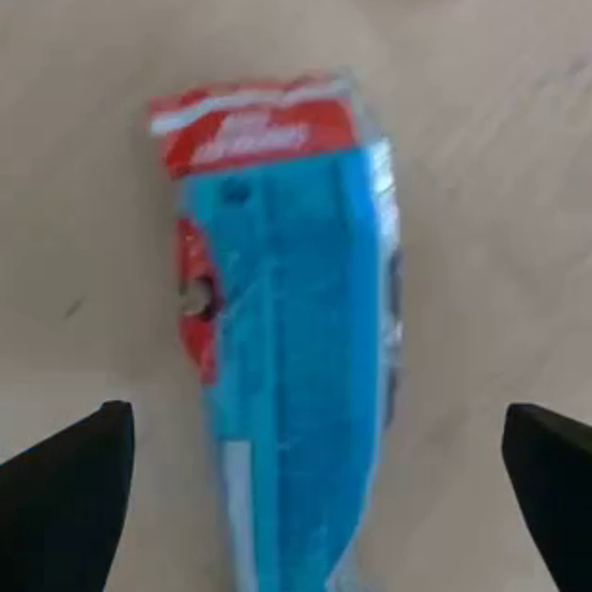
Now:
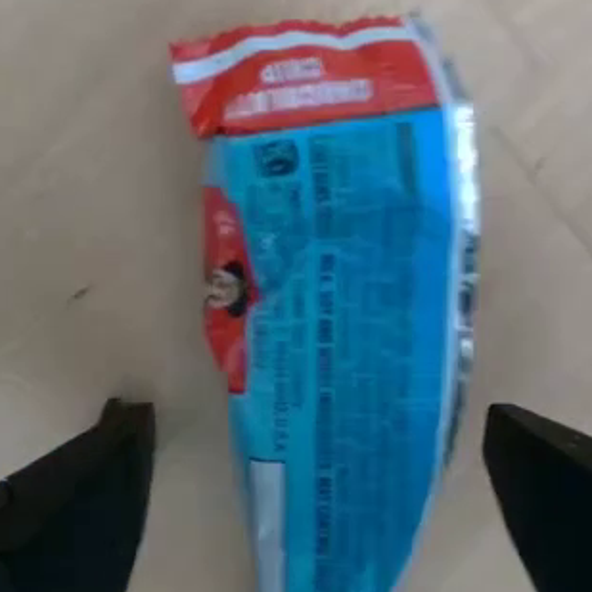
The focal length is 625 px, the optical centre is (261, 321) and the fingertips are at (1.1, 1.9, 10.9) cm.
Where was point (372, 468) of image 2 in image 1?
[323, 440]
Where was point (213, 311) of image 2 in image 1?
[186, 318]
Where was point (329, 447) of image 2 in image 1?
[286, 424]
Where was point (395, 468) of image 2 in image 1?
[342, 439]
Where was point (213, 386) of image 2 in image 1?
[188, 379]
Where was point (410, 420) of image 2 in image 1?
[352, 399]
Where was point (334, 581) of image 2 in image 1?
[294, 539]
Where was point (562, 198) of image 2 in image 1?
[475, 216]
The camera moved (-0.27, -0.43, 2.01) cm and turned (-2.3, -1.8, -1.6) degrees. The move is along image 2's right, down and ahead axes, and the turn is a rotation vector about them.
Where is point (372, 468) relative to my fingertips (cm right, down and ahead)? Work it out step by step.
Match in image 1: (323, 440)
Lens distortion: small
With the camera's turn undone = (323, 440) rotated by (2.3, 1.8, 1.6) degrees = (339, 417)
Parallax in y = 417 − 468 = -51 px
Pixels from centre = 417 − 321 = 96 px
Depth = (focal length × move down − pixels from centre × move ahead) ÷ parallax = (625 × (-0.43) − 96 × 2.01) ÷ (-51) = (-268.75 − 192.96) ÷ (-51) = -461.71 ÷ (-51) = 9.1 cm
Right of the camera = (x − centre x) × depth ÷ focal length = (372 − 261) × 9.1 ÷ 625 = 1.6 cm
Down from the camera = (y − centre y) × depth ÷ focal length = (468 − 321) × 9.1 ÷ 625 = 2.1 cm
Offset = (right, down, depth) − fingertips = (1.6, 2.1, 9.1) − (1.1, 1.9, 10.9) = (0.5, 0.2, -1.8) cm
Between the fingers? yes
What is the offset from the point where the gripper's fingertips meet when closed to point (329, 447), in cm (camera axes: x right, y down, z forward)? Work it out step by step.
Match in image 1: (286, 424)
Lens distortion: small
With the camera's turn undone = (286, 424) rotated by (2.3, 1.8, 1.6) degrees = (303, 399)
Parallax in y = 399 − 447 = -48 px
Pixels from centre = 399 − 321 = 78 px
Depth = (focal length × move down − pixels from centre × move ahead) ÷ parallax = (625 × (-0.43) − 78 × 2.01) ÷ (-48) = (-268.75 − 156.78) ÷ (-48) = -425.53 ÷ (-48) = 8.9 cm
Right of the camera = (x − centre x) × depth ÷ focal length = (329 − 261) × 8.9 ÷ 625 = 1.0 cm
Down from the camera = (y − centre y) × depth ÷ focal length = (447 − 321) × 8.9 ÷ 625 = 1.8 cm
Offset = (right, down, depth) − fingertips = (1.0, 1.8, 8.9) − (1.1, 1.9, 10.9) = (-0.1, -0.1, -2.0) cm
Between the fingers? yes
